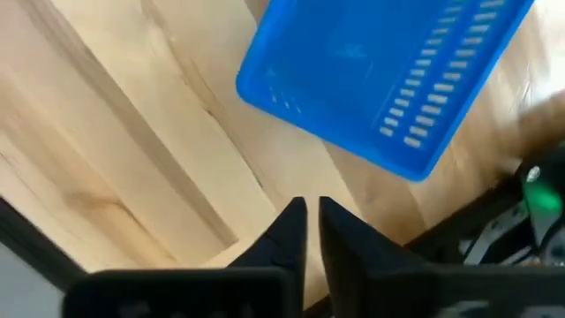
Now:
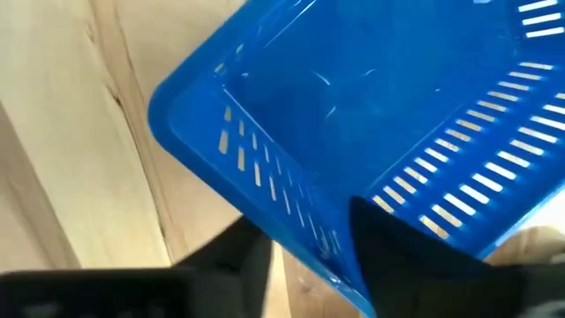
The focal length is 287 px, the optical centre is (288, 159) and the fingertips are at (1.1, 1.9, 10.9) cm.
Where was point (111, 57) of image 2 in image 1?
[199, 90]
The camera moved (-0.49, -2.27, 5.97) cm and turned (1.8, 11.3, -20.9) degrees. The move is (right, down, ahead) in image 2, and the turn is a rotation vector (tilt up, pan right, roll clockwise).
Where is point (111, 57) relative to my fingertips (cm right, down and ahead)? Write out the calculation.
Same point in image 1: (199, 90)
Lens distortion: small
With the camera's turn undone = (199, 90) rotated by (-1.8, -11.3, 20.9) degrees = (167, 55)
Shift in x = 167 - 111 = 56 px
Pixels from centre = 167 - 288 = -121 px
Depth = (focal length * move right - pixels from centre * move ahead) / shift = (287 * (-0.49) - (-121) * 5.97) / 56 = (-140.63 - (-722.37)) / 56 = 581.74 / 56 = 10.4 cm
Right of the camera = (x - centre x) * depth / focal length = (111 - 288) * 10.4 / 287 = -6.4 cm
Down from the camera = (y - centre y) * depth / focal length = (57 - 159) * 10.4 / 287 = -3.7 cm
Offset = (right, down, depth) - fingertips = (-6.4, -3.7, 10.4) - (1.1, 1.9, 10.9) = (-7.5, -5.6, -0.5) cm
Between the fingers? no
